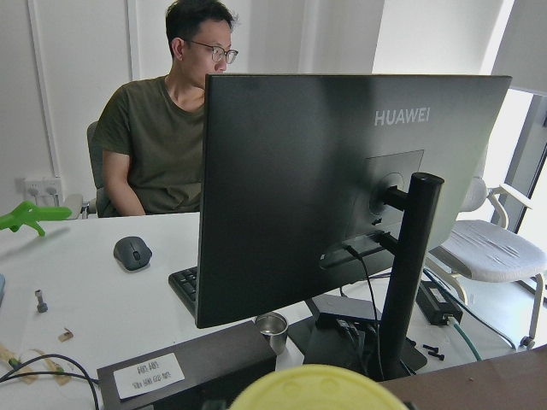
1. How long would a straight line from point (91,377) to point (79,240) be? In centimetres, please.
Approx. 41.2 cm.
2. How long would a straight line from point (397,221) to point (63,98) be? In centimetres, please.
Approx. 191.1 cm.
3. How long would a straight line from point (421,31) to point (136,260) be? In centimetres, please.
Approx. 147.2 cm.
4. Check if point (397,221) is closer to camera than point (136,260). Return a boolean.
True
5. From the camera's point of view, which is nearer: point (39,196) or point (79,240)?
Point (79,240).
6. Depth reading at point (63,98)? In centimetres, please.
Approx. 195.6 cm.
7. Which one is farther, camera-wise: point (421,31) or point (91,377)?
Point (421,31).
